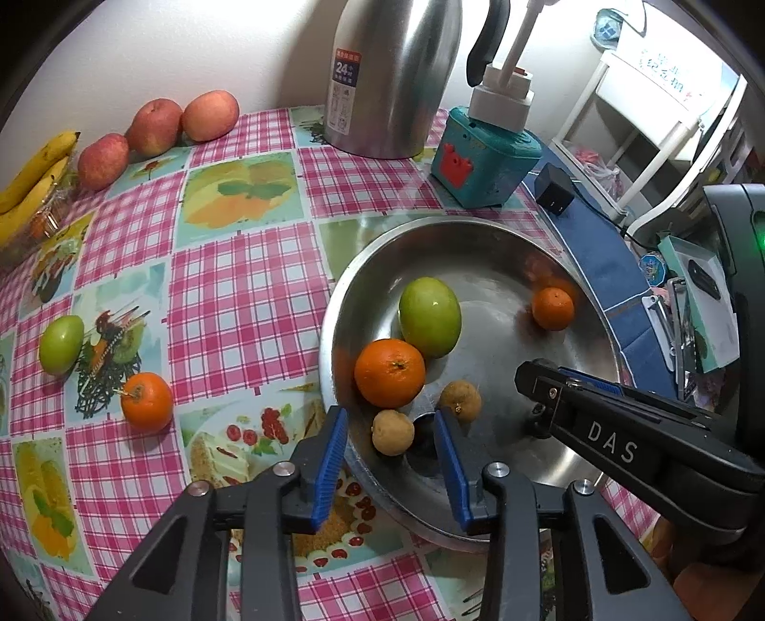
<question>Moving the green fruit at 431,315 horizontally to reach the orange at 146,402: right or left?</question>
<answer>left</answer>
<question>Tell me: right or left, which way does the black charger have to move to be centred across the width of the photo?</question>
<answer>left</answer>
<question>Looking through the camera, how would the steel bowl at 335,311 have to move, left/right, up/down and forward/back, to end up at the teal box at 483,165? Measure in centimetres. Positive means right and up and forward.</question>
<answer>+11.2, +13.5, +5.5</answer>
